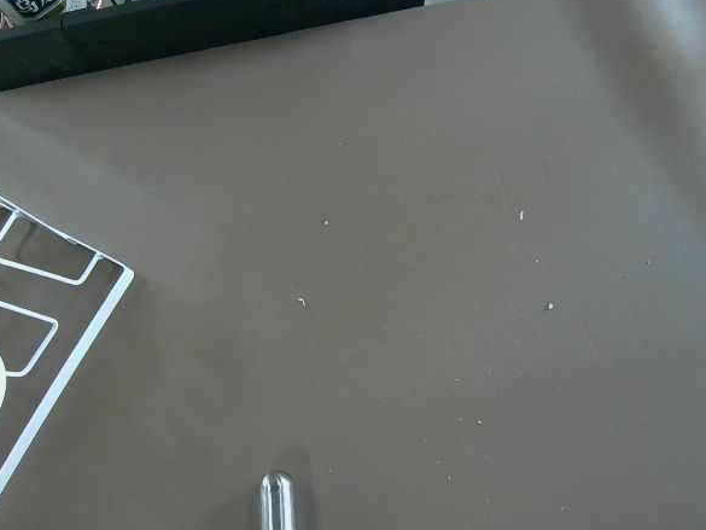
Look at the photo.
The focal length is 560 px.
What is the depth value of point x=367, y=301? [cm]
40.6 cm
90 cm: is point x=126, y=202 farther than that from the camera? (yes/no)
no
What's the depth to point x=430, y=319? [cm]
40.0 cm
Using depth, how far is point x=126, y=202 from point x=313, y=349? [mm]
188 mm
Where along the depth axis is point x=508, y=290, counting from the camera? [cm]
40.4 cm
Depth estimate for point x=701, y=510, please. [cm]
35.6 cm
